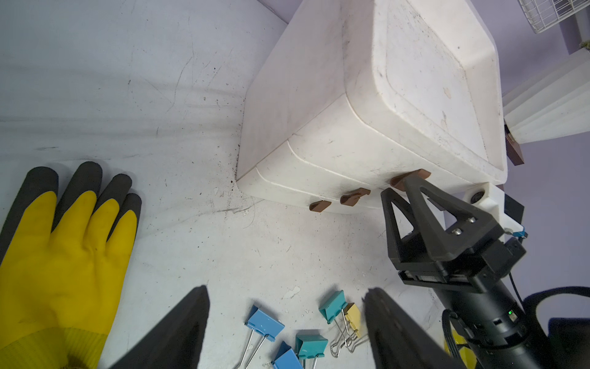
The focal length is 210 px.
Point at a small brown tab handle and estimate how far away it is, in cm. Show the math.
Location: (349, 199)
Edge pixels: (341, 203), (370, 190)
Size in pixels = sqrt((370 - 341)**2 + (203 - 190)**2) = 32 px
True size ~ 4.4 cm
Distance = focal length * true size / size in pixels = 210 * 4.4 / 32 = 28.9 cm
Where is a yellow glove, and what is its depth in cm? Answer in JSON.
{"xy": [66, 245], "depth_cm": 19.6}
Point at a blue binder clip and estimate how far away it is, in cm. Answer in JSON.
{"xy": [261, 323], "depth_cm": 28.8}
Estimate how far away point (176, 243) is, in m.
0.266
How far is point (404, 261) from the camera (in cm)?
24.0
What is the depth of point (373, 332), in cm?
9.0
